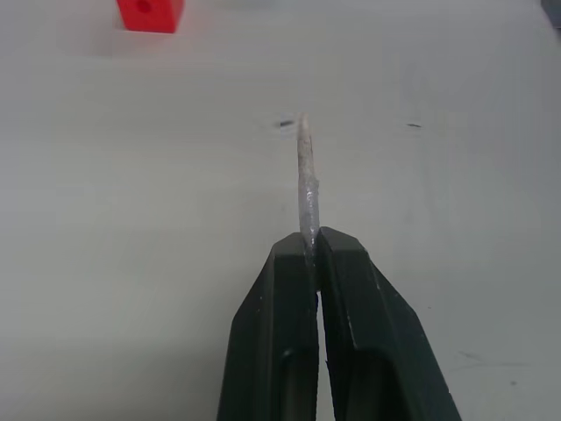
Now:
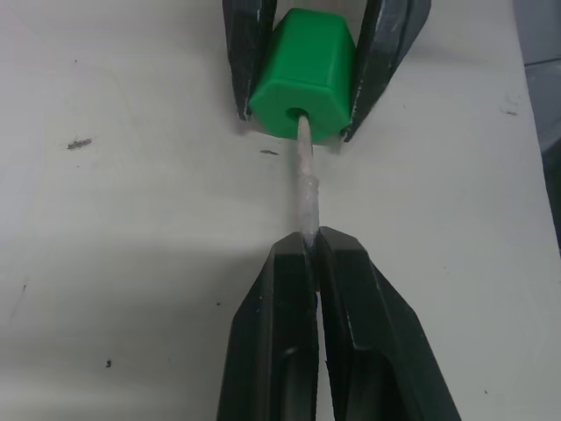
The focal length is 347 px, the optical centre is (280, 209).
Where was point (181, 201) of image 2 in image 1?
[370, 153]
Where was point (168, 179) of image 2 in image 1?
[358, 140]
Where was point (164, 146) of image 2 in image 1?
[349, 121]
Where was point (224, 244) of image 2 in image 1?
[407, 178]
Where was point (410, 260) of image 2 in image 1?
[540, 188]
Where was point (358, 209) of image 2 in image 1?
[493, 157]
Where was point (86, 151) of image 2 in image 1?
[296, 125]
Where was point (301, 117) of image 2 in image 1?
moved
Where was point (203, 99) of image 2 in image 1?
[367, 94]
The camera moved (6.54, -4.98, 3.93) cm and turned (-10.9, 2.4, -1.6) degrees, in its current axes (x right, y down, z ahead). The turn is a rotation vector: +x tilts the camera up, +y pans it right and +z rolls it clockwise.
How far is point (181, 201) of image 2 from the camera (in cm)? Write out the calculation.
Same point in image 1: (370, 153)
Lens distortion: small
Without the rotation = (370, 153) rotated by (10.9, -2.4, 1.6) degrees = (361, 86)
Parallax in x = 361 - 181 = 180 px
Pixels from centre = 361 - 280 = 81 px
Depth = (focal length * move right - pixels from centre * move ahead) / parallax = (347 * 6.54 - 81 * 3.93) / 180 = (2269.38 - 318.33) / 180 = 1951.05 / 180 = 10.8 cm
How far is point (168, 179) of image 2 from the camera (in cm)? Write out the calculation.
Same point in image 1: (358, 140)
Lens distortion: small
Without the rotation = (358, 140) rotated by (10.9, -2.4, 1.6) degrees = (350, 71)
Parallax in x = 350 - 168 = 182 px
Pixels from centre = 350 - 280 = 70 px
Depth = (focal length * move right - pixels from centre * move ahead) / parallax = (347 * 6.54 - 70 * 3.93) / 182 = (2269.38 - 275.1) / 182 = 1994.28 / 182 = 11.0 cm
